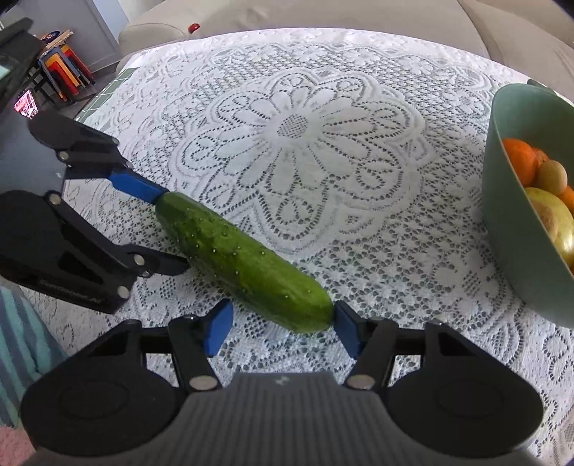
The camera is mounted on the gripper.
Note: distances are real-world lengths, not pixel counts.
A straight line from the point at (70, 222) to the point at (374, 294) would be 19.0cm long.
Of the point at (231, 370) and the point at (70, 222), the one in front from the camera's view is the point at (70, 222).
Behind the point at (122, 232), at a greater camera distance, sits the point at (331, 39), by 9.5cm.
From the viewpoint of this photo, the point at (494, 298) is 14.5cm away.
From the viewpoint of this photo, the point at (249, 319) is 17.9cm away.
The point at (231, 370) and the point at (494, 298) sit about 19.2cm from each other.
